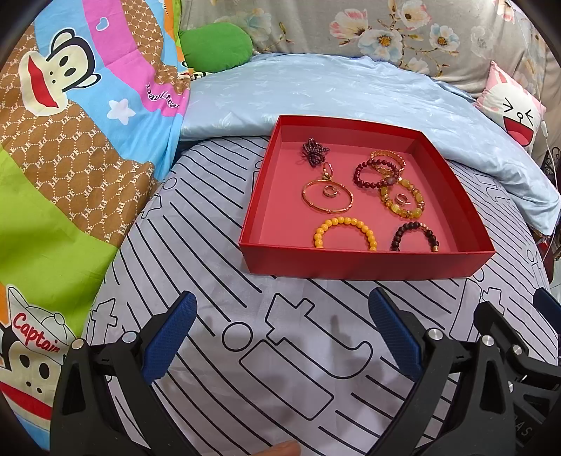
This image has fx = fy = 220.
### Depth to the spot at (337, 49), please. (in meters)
About 0.72 m

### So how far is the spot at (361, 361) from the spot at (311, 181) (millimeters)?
About 205 mm

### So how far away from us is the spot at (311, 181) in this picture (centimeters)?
About 26 cm

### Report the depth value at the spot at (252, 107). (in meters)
About 0.34 m

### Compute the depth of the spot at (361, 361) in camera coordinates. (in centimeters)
About 14 cm

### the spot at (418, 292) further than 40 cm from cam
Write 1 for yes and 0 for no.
0

